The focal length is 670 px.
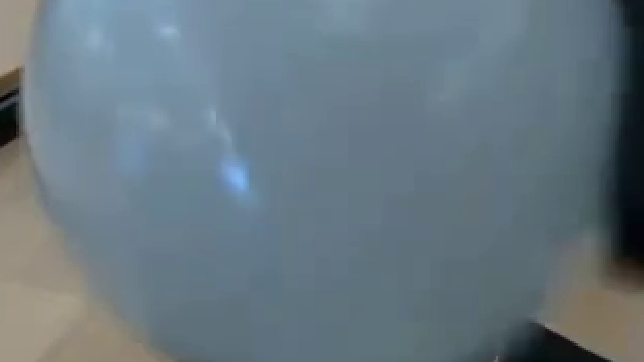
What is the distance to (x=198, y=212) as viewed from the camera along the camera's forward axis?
2.18 inches

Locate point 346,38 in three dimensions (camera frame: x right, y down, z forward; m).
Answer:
(0.002, -0.011, 0.053)

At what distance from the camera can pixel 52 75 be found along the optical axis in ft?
0.198

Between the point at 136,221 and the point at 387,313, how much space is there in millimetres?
23

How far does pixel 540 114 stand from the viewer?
0.053 m

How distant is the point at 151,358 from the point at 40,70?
0.180 m

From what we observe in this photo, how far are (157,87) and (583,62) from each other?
0.034 metres

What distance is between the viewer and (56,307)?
9.80 inches

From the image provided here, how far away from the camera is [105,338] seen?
23.4 centimetres

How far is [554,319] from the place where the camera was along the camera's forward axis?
24.2cm

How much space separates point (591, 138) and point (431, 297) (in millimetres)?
18

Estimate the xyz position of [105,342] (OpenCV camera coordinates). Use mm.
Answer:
(-77, 57, 231)

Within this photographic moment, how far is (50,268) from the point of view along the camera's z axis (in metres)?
0.271

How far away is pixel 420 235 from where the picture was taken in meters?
0.054

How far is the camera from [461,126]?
0.053 meters

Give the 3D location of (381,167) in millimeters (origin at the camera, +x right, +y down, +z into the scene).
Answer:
(5, -1, 53)

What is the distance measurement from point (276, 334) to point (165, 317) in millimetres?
10
